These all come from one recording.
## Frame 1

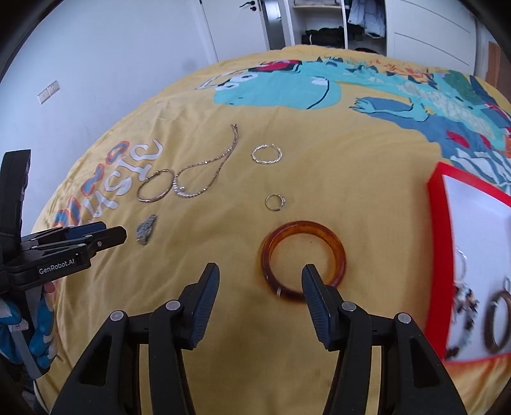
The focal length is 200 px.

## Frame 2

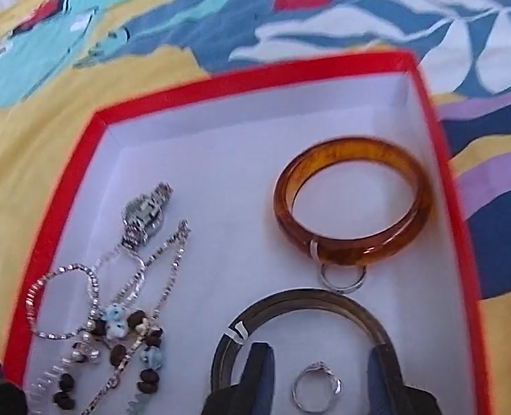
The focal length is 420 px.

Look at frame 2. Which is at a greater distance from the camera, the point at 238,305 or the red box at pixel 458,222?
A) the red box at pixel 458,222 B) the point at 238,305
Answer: B
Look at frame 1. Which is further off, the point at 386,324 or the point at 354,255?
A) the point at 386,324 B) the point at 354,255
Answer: B
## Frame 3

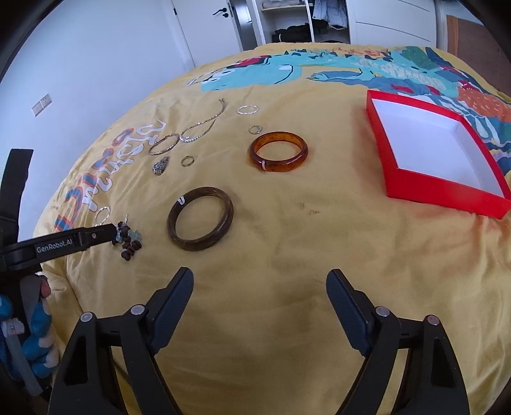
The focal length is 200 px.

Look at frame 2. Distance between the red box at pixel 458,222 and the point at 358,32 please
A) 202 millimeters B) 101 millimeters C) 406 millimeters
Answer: A
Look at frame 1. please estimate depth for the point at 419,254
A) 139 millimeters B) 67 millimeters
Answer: A
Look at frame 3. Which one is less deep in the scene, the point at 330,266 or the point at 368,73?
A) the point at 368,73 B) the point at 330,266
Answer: B
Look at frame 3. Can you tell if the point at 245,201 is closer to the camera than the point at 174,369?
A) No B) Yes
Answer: A
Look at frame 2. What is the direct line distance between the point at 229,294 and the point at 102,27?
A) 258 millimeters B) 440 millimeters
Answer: B
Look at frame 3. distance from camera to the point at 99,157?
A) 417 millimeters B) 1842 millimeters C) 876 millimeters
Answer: A
